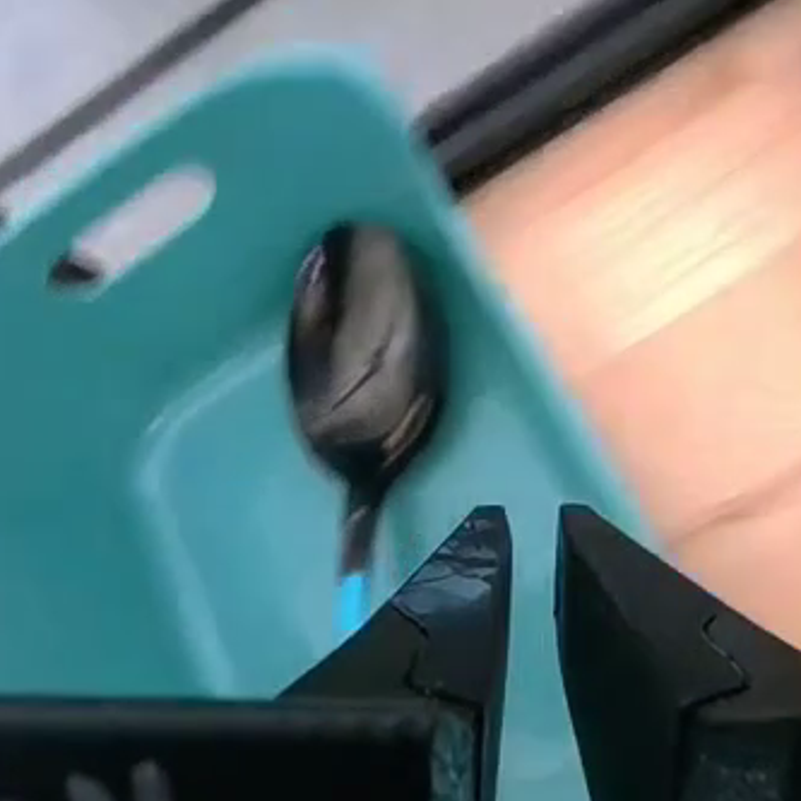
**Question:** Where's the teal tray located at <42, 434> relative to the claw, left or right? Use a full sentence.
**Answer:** With the gripper as reference, the teal tray located at <42, 434> sits to the left.

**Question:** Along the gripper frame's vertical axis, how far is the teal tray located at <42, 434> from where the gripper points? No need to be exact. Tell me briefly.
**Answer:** It's 1 in down in the gripper's frame.

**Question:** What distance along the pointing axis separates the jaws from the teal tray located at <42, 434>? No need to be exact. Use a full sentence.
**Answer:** In the pointing direction, the distance still to close between the jaws and the teal tray located at <42, 434> is 4 in.

